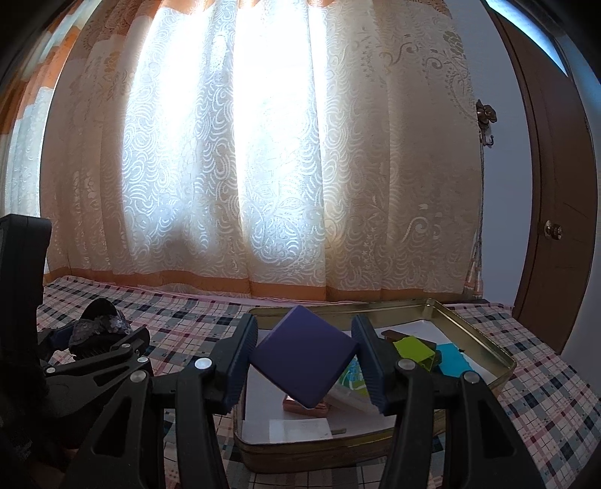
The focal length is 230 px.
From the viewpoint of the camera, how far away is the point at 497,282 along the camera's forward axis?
18.87 inches

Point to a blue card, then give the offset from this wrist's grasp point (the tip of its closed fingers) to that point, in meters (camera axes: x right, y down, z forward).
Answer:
(455, 359), offset (0.166, 0.074, 0.067)

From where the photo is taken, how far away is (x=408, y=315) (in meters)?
0.336

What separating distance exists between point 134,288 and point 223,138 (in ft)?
1.220

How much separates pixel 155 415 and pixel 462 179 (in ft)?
1.654

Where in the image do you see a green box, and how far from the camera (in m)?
(413,348), 0.198 m

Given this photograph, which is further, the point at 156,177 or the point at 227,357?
the point at 156,177

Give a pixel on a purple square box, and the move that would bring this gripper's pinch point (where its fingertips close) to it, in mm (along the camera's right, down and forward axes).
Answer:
(304, 357), offset (0, 6, -36)

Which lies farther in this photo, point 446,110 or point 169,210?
point 169,210

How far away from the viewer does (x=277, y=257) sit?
0.406 meters

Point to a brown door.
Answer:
[556, 226]

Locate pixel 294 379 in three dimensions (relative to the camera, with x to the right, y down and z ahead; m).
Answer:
(-0.004, 0.051, 0.088)

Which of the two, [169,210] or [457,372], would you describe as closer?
[457,372]

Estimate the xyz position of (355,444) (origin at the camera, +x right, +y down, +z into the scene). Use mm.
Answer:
(35, 125, 115)

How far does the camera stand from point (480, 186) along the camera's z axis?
0.348 meters

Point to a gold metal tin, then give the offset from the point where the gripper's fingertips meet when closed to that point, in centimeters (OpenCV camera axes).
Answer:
[485, 339], offset (22.8, 6.4, 8.1)

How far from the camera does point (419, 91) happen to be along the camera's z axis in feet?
0.957

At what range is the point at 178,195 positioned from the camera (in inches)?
16.17

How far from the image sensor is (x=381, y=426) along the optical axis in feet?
0.529

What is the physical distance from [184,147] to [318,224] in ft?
1.002

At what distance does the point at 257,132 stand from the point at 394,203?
10.30 inches

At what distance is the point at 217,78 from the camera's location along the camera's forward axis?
29.4cm
